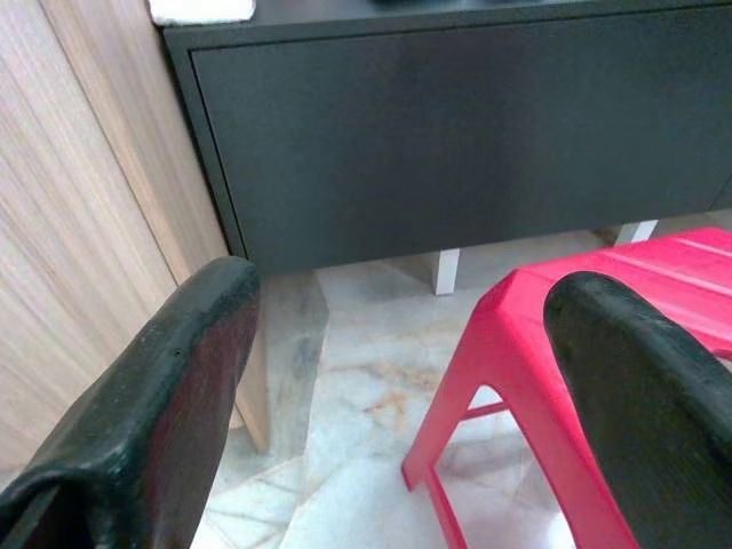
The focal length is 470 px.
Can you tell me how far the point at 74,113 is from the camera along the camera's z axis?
30.6cm

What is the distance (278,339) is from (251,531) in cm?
32.3

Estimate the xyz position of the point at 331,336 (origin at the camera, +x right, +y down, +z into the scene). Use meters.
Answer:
(-0.067, 0.116, 0.860)

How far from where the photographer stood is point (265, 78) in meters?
0.480

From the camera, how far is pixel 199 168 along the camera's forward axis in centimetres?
52.4

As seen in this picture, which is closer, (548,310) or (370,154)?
(548,310)

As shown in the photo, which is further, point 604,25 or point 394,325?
point 394,325

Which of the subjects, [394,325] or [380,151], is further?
[394,325]

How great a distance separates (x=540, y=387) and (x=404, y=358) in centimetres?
52.9

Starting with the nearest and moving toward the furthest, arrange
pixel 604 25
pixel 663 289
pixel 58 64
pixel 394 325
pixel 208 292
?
pixel 208 292, pixel 58 64, pixel 663 289, pixel 604 25, pixel 394 325

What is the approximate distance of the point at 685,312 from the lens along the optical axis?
13.45 inches

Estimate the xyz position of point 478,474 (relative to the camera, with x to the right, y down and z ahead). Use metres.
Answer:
(0.165, 0.295, 0.680)

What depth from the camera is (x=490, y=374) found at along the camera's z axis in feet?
1.229

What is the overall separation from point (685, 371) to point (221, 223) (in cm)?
59.3

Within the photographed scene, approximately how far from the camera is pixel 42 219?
0.356 m

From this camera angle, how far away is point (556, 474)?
29.4 cm

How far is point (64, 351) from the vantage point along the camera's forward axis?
466 mm

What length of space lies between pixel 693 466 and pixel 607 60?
1.967 ft

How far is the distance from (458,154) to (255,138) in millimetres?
252

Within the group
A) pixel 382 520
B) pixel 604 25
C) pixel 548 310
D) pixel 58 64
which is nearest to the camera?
pixel 548 310

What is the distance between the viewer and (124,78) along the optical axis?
13.32 inches

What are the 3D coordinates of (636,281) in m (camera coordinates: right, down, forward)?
(0.213, 0.006, 0.363)

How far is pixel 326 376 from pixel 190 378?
0.755m
